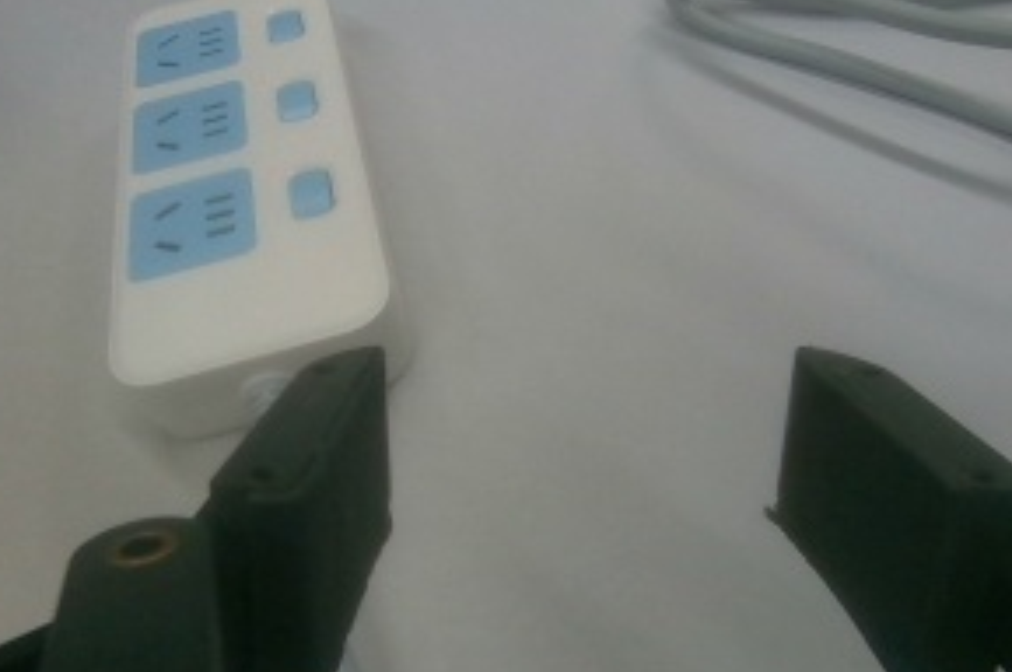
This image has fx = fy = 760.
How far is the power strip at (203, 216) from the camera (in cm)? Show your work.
Physical size ~ 6.9 cm
Endpoints: (116, 237), (365, 178)
Size in the image = sqrt((365 - 116)**2 + (237 - 178)**2) = 256 px
Distance from the camera = focal length * physical size / size in the image = 760 * 6.9 / 256 = 20.5 cm
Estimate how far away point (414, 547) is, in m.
0.182
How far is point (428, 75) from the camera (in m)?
0.280
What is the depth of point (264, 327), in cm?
18.4
